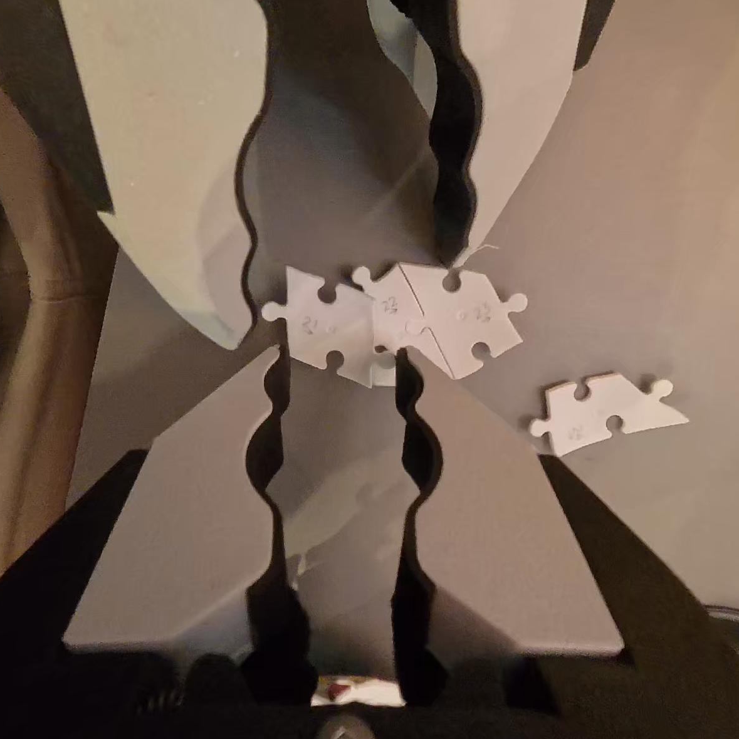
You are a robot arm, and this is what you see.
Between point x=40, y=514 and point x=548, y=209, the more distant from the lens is point x=40, y=514.
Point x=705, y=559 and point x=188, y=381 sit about 189 mm from each other.
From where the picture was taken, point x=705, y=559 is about 179 mm away.
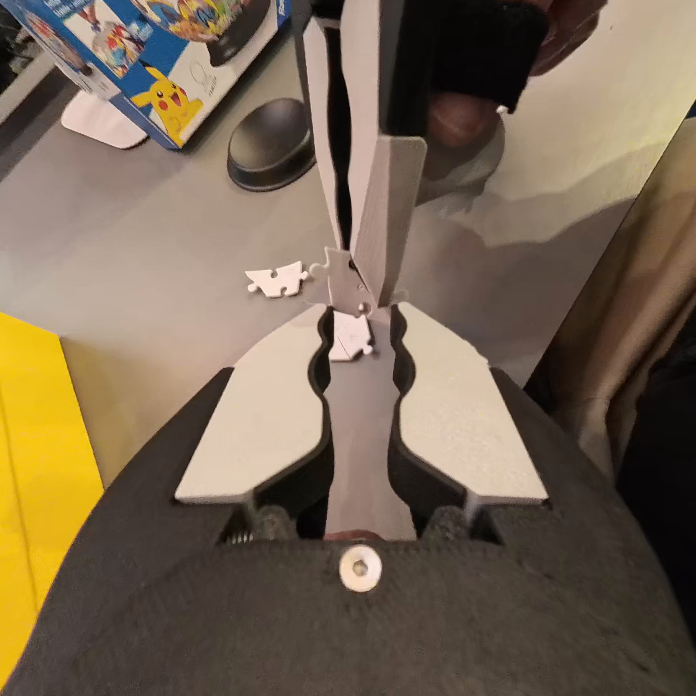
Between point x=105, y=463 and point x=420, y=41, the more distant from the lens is point x=105, y=463.
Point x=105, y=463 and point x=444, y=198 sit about 279 mm from each other.
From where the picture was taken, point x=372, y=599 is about 47 mm away.
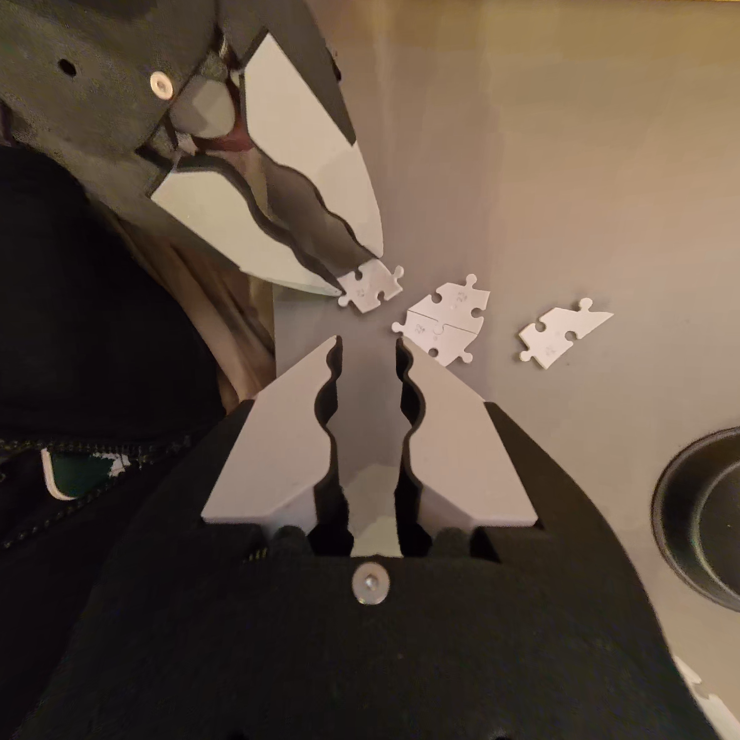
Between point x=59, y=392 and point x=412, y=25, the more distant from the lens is point x=412, y=25.
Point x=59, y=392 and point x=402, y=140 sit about 208 mm from each other.
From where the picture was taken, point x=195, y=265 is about 228 mm away.
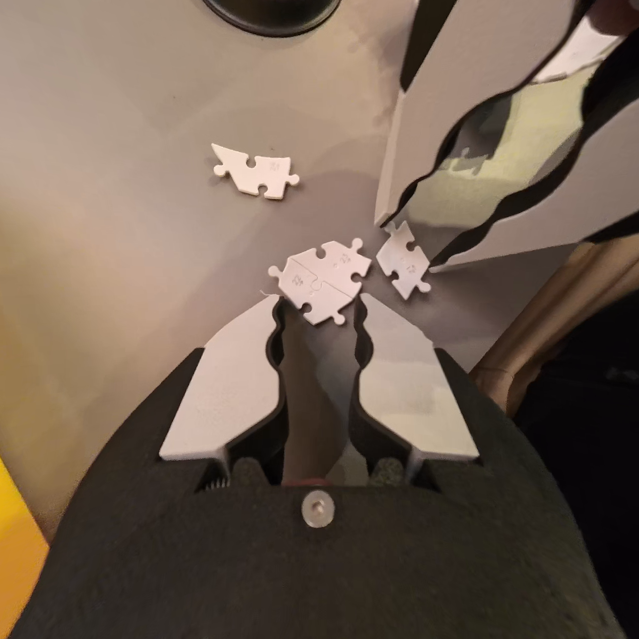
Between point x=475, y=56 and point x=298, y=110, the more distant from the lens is point x=298, y=110.
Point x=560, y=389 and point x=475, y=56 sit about 170 mm from each other.
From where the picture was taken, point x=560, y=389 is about 157 mm away.
